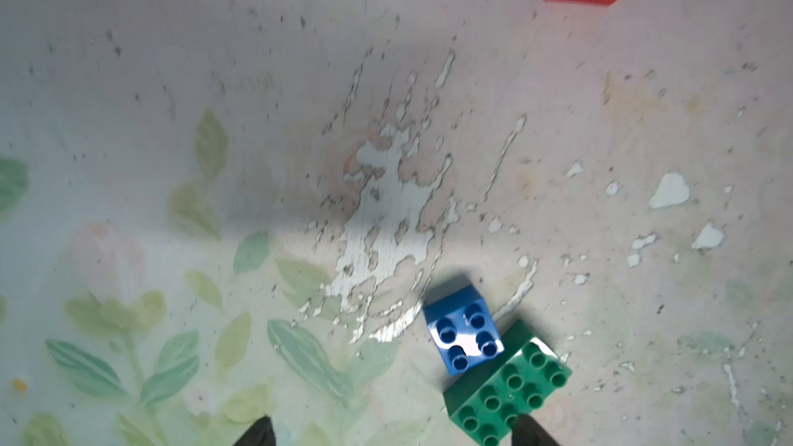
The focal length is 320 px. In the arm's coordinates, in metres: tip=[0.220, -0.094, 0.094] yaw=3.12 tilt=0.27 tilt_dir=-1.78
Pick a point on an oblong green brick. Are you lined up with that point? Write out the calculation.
Oblong green brick: at (507, 396)
Spot straight below the gripper: (385, 303)
Offset right in the image ≈ 0.065 m
Offset up in the image ≈ -0.045 m
Image right, in the arm's axes = (cos(yaw), sin(yaw)) = (cos(3.12), sin(3.12)) = (-1.000, 0.022)
Image up, in the arm's axes = (-sin(yaw), cos(yaw)) = (-0.022, -1.000)
Move = offset right × image right + offset up × image up = 0.065 × (-1.000, 0.022) + (-0.045) × (-0.022, -1.000) = (-0.064, 0.046) m
Goal = tip + move = (0.220, -0.094) + (-0.064, 0.046) = (0.156, -0.048) m
Distance to move = √((-0.064)² + 0.046²) = 0.079 m
Lined up (within 0.02 m)? 0.079 ≥ 0.02, so no
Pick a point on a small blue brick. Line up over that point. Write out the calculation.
Small blue brick: at (462, 329)
Spot straight below the gripper: (385, 303)
Offset right in the image ≈ 0.039 m
Offset up in the image ≈ -0.007 m
Image right, in the arm's axes = (cos(yaw), sin(yaw)) = (cos(3.12), sin(3.12)) = (-1.000, 0.022)
Image up, in the arm's axes = (-sin(yaw), cos(yaw)) = (-0.022, -1.000)
Move = offset right × image right + offset up × image up = 0.039 × (-1.000, 0.022) + (-0.007) × (-0.022, -1.000) = (-0.039, 0.008) m
Goal = tip + move = (0.220, -0.094) + (-0.039, 0.008) = (0.181, -0.086) m
Distance to move = √((-0.039)² + 0.008²) = 0.040 m
Already lined up (within 0.02 m)? 0.040 ≥ 0.02, so no
